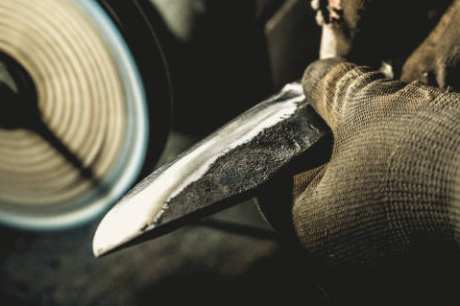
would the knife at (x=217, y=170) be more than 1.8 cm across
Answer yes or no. Yes
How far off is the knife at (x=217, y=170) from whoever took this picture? ~21.0 cm
